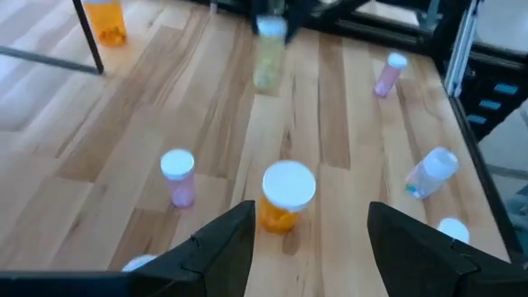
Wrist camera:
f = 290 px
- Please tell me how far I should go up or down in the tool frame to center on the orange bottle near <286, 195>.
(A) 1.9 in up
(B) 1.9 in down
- (B)
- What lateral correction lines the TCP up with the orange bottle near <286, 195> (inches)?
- 0.6 in left
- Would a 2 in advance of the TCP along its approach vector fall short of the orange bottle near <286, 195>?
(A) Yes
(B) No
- (A)
